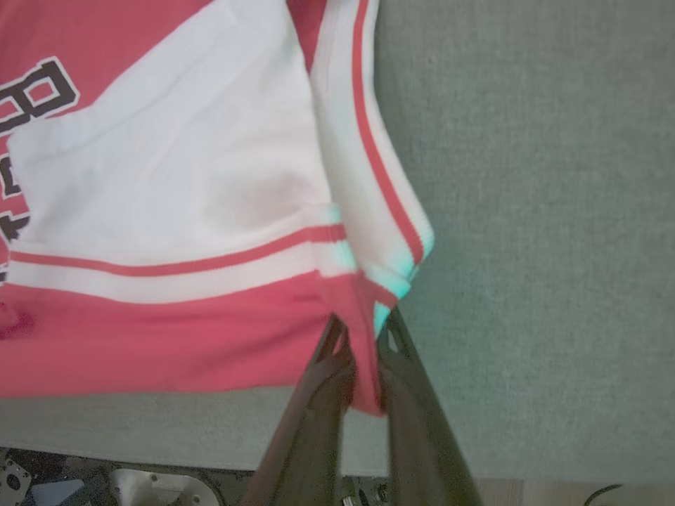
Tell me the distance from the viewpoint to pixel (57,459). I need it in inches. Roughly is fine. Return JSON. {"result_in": 9}
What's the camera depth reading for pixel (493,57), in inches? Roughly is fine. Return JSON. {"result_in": 6}
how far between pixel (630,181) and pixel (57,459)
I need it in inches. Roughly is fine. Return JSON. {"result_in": 14}
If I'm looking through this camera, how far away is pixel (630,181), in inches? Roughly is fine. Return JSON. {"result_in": 5}
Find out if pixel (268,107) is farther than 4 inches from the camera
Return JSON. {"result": true}
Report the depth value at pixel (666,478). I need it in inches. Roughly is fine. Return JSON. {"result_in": 6}
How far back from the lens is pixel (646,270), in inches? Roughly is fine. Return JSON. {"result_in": 5}
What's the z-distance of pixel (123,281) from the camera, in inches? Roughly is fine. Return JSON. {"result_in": 6}
